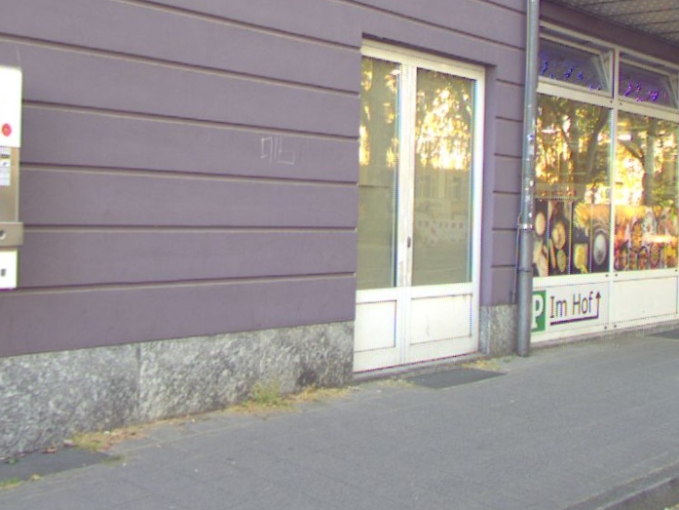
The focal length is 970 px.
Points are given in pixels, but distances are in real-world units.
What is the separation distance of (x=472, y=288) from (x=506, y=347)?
63cm

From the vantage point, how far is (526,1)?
8.87 metres

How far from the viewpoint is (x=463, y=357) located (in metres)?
8.26

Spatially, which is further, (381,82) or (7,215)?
(381,82)

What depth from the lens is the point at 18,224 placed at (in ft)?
14.5

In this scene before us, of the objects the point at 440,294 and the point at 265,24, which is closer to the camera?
the point at 265,24

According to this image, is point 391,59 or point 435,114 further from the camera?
point 435,114

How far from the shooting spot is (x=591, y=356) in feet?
29.5

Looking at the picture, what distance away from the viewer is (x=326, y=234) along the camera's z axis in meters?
6.80

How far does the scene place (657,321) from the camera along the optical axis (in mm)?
11619

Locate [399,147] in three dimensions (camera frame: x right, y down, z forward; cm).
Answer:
(46, -81, 771)

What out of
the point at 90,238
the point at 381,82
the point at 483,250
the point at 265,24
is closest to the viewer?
the point at 90,238

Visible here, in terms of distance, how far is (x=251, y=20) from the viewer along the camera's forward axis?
19.9 ft

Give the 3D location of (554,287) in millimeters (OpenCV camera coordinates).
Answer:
(2032, 286, 9807)

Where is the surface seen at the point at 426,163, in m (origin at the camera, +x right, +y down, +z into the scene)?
(0.68, -0.72, 8.02)

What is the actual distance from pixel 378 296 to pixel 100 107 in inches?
119

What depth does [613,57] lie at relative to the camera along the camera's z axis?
35.8 ft

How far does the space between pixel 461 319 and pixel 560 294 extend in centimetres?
179

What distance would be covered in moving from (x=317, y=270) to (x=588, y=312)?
456cm

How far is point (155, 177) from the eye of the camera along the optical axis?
18.0 ft

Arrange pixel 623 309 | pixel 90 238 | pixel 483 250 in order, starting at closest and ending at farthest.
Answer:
pixel 90 238 < pixel 483 250 < pixel 623 309

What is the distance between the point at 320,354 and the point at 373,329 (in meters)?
0.81

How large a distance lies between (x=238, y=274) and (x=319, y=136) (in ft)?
3.83
